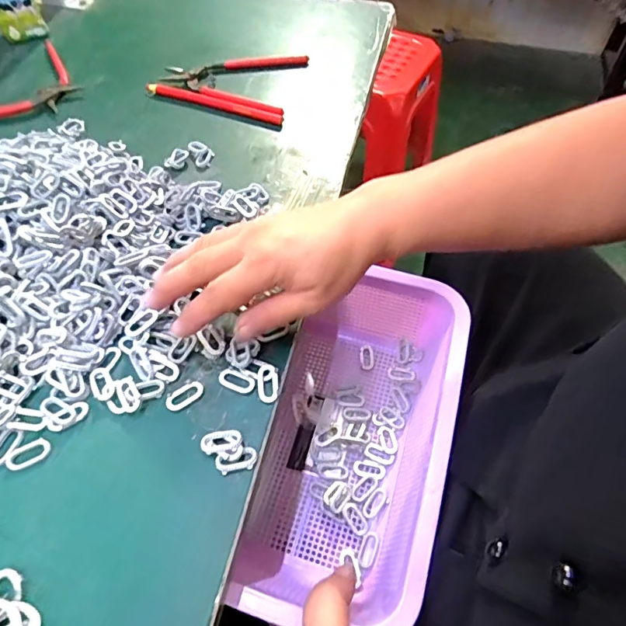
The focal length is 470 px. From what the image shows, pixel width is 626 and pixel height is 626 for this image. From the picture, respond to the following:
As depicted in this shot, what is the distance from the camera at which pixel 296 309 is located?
0.287m

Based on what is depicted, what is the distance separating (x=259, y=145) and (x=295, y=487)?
31.8 cm

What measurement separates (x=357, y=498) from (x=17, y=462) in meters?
0.234

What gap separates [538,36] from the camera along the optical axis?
1953 millimetres

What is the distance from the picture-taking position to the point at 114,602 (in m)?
0.246

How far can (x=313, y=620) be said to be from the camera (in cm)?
25.3

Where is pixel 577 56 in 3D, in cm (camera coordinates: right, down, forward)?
(110.0, -106.8, 194.5)

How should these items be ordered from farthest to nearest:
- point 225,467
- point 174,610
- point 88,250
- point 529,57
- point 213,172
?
point 529,57 → point 213,172 → point 88,250 → point 225,467 → point 174,610

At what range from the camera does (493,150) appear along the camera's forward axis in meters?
0.302

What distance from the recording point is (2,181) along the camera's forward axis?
13.63 inches

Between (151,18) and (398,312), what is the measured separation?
523 mm

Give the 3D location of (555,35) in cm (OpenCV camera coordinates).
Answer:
(101.4, -116.0, 195.4)

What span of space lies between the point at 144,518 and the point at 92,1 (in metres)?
0.670

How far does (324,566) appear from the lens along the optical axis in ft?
1.118

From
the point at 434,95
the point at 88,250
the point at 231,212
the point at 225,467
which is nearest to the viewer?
the point at 225,467

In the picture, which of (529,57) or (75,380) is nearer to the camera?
(75,380)

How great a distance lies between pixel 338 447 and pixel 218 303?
6.90 inches

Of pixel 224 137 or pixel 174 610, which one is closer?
pixel 174 610

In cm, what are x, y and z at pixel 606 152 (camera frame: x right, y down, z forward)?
(17.7, -9.7, 28.2)

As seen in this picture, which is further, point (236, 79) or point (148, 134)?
point (236, 79)

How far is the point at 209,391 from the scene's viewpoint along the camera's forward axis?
0.309 meters

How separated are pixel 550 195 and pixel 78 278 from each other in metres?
0.320

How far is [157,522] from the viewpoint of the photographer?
0.885ft
